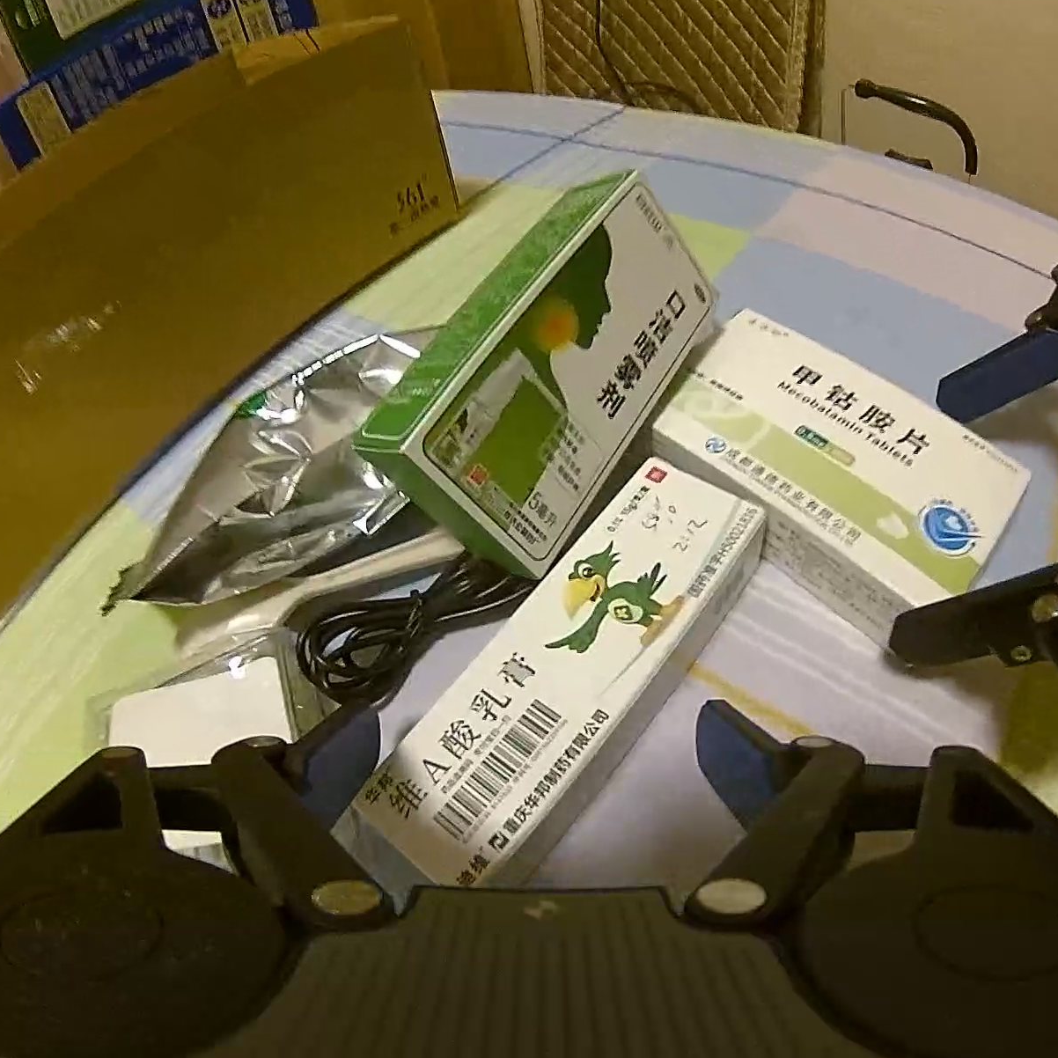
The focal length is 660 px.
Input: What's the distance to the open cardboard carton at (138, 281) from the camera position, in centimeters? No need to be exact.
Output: 22 centimeters from the camera.
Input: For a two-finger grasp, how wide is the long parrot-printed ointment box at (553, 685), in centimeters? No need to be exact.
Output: Something like 4 centimeters.
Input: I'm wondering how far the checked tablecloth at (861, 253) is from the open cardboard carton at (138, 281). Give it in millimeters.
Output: 341 millimeters
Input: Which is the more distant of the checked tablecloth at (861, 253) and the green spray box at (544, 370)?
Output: The checked tablecloth is the farther one.
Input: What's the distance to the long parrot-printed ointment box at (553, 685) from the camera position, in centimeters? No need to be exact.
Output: It's 15 centimeters away.
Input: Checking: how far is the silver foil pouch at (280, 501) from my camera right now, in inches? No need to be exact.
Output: Estimated at 8 inches.
